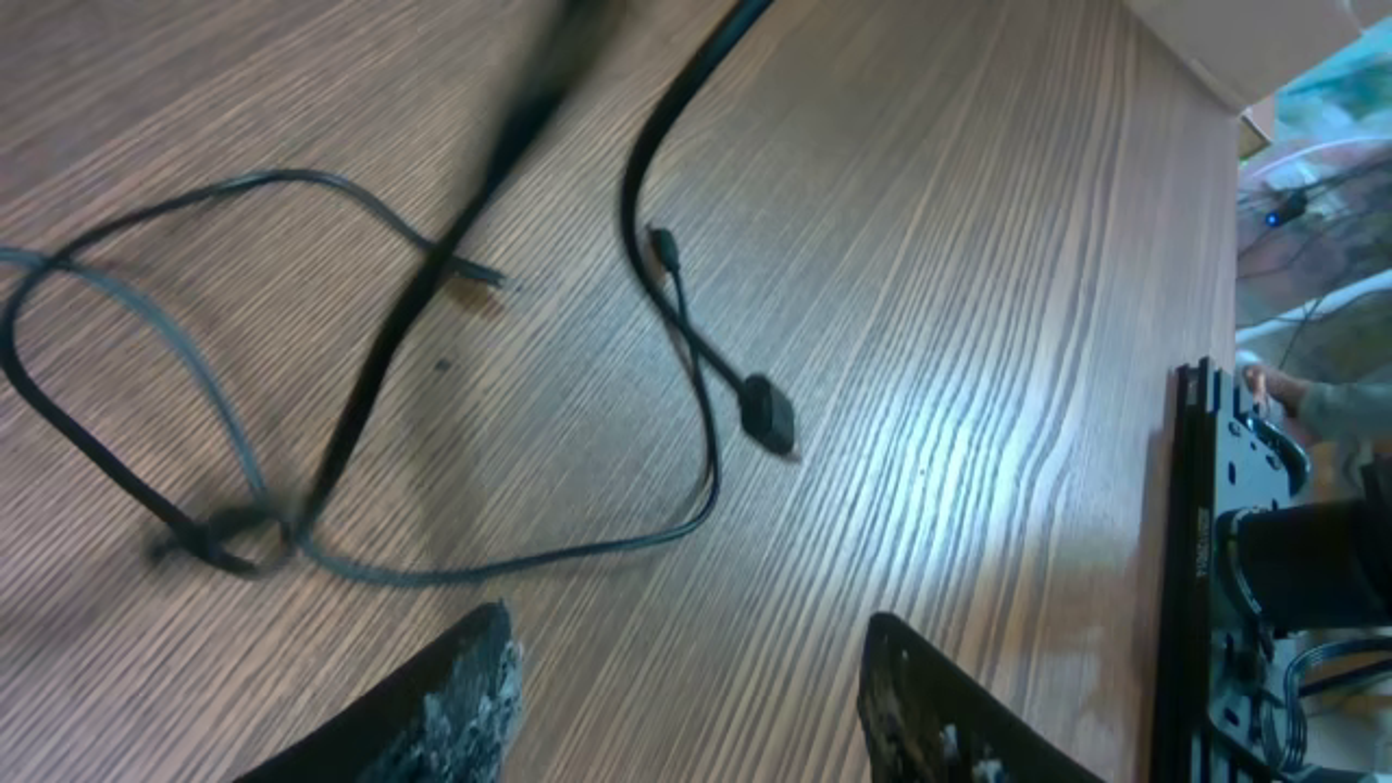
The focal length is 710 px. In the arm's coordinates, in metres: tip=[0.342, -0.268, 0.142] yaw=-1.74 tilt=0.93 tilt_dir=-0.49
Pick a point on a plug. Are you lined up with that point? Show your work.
Plug: pixel (766, 405)
Going straight down, the gripper lands at: (498, 672)
Gap right in the picture ≈ 0.103 m
Gap up in the picture ≈ 0.113 m
Picture right, in the arm's axes = (cos(yaw), sin(yaw)) = (cos(-1.74), sin(-1.74)) = (-0.168, -0.986)
Picture up, in the arm's axes = (-sin(yaw), cos(yaw)) = (0.986, -0.168)
Move = gap right * picture right + gap up * picture up = 0.103 * (-0.168, -0.986) + 0.113 * (0.986, -0.168) = (0.094, -0.121) m
Target = tip + move = (0.342, -0.268) + (0.094, -0.121) = (0.436, -0.389) m
Length of the move = sqrt(0.094^2 + (-0.121)^2) = 0.153 m
Lined up (within 0.02 m)? 0.153 >= 0.02, so no
